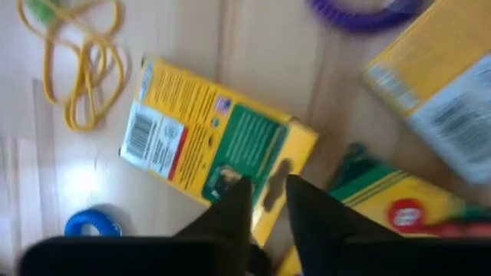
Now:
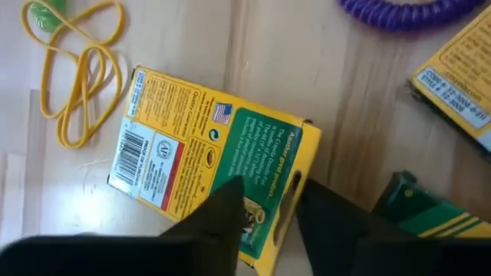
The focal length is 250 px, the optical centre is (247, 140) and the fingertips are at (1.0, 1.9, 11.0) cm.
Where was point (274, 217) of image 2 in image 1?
[262, 189]
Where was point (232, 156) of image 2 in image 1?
[229, 141]
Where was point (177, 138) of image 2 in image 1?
[183, 123]
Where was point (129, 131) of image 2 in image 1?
[139, 113]
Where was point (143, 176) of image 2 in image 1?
[152, 152]
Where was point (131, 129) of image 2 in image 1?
[141, 111]
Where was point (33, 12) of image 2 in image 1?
[28, 4]
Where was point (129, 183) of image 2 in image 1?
[139, 157]
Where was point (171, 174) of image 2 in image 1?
[177, 152]
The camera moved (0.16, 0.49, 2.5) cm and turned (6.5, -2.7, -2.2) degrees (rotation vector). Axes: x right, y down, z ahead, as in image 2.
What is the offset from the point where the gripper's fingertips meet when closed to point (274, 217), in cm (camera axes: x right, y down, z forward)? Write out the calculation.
In image 1: (262, 189)
Lens distortion: small
Corrected for the turn = (262, 189) rotated by (-6.5, 2.7, 2.2) degrees = (272, 220)
Parallax in y = 220 - 217 = 3 px, too small to triangulate
Estimated depth ≈ 9.3 cm
Right of the camera = (x - centre x) × depth / focal length = (274 - 247) × 9.3 / 250 = 1.0 cm
Down from the camera = (y - centre y) × depth / focal length = (217 - 140) × 9.3 / 250 = 2.9 cm
From the fingertips = (right, down, depth) - fingertips = (1.0, 2.9, 9.3) - (1.0, 1.9, 11.0) = (0.0, 1.0, -1.7) cm
Between the fingers? yes
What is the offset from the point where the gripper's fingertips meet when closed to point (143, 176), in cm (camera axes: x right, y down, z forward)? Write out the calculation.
In image 1: (152, 152)
Lens distortion: small
Corrected for the turn = (152, 152) rotated by (-6.5, 2.7, 2.2) degrees = (163, 177)
Parallax in x = 163 - 143 = 20 px
Pixels from centre = 163 - 247 = -84 px
Depth = (focal length × move right - pixels from centre × move ahead) / parallax = (250 × 0.16 - (-84) × 2.5) / 20 = (40 - (-210)) / 20 = 250 / 20 = 12.5 cm
Right of the camera = (x - centre x) × depth / focal length = (143 - 247) × 12.5 / 250 = -5.2 cm
Down from the camera = (y - centre y) × depth / focal length = (176 - 140) × 12.5 / 250 = 1.8 cm
From the fingertips = (right, down, depth) - fingertips = (-5.2, 1.8, 12.5) - (1.0, 1.9, 11.0) = (-6.2, -0.1, 1.5) cm
Between the fingers? no
